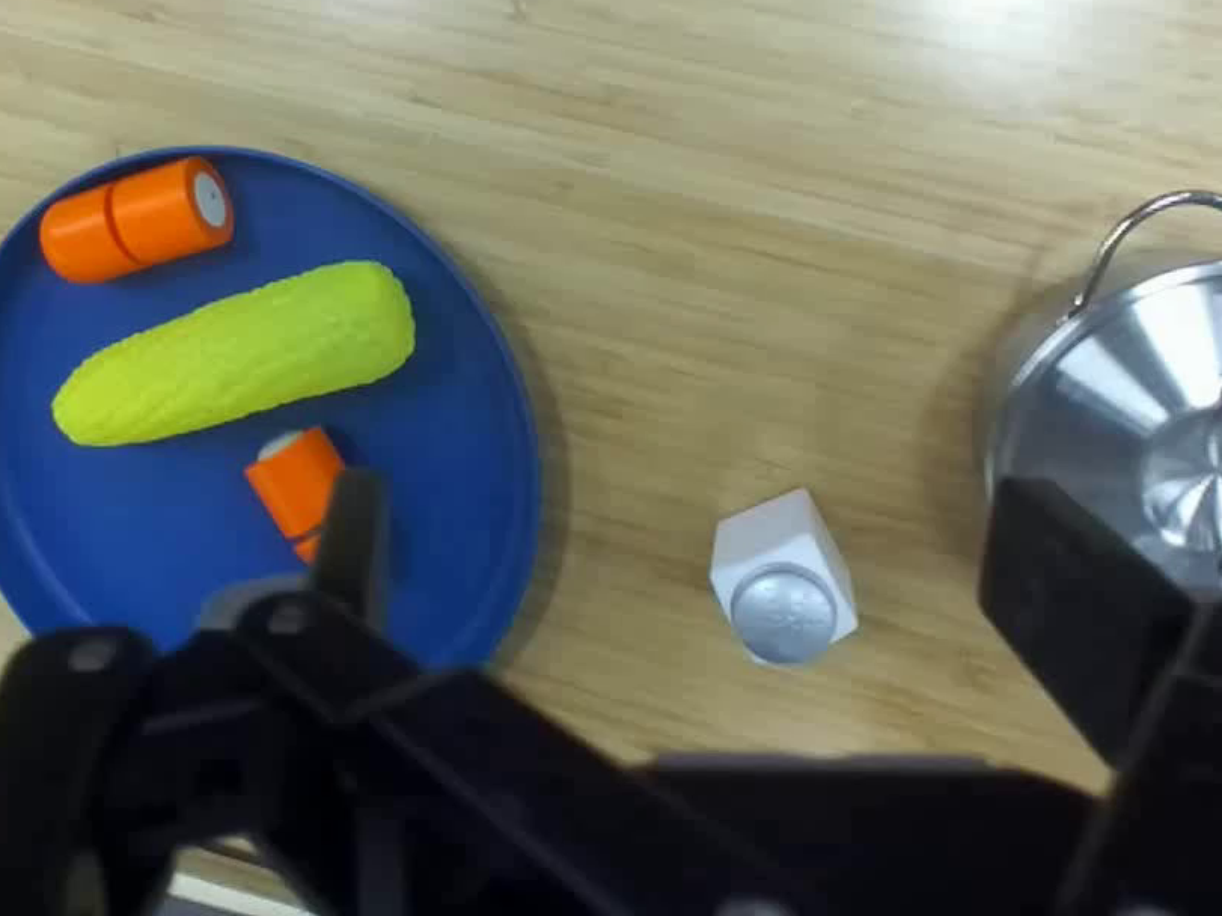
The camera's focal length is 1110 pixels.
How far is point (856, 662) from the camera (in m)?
0.408
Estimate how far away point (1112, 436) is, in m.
0.319
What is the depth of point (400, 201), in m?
0.401
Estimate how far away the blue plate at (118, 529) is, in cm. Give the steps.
True size ~ 17.5 cm
Edge pixels: (234, 582), (264, 152)
Size in the image = sqrt((264 - 234)**2 + (582 - 152)**2) = 431 px
Depth = focal length * true size / size in the image = 1110 * 17.5 / 431 = 45.1 cm
